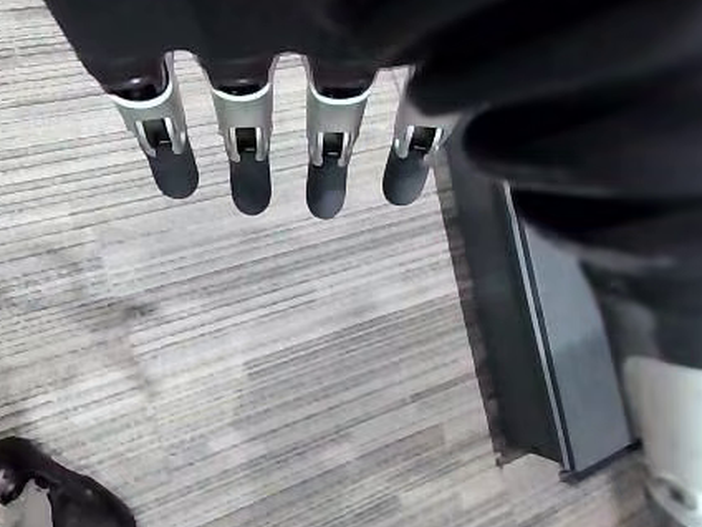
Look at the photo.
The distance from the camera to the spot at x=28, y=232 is 513 millimeters.
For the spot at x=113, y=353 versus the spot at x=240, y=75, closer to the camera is the spot at x=240, y=75.
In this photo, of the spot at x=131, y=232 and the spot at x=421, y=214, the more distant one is the spot at x=421, y=214.
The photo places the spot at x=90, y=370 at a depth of 530 millimeters.
